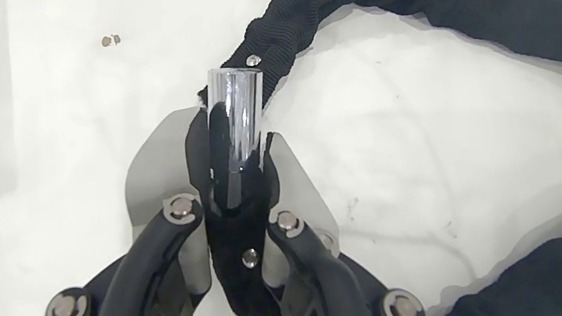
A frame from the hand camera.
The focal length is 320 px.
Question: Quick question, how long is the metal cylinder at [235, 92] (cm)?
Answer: 5.1 cm

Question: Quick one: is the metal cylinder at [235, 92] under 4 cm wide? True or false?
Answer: True

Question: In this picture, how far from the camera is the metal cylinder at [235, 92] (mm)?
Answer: 116 mm

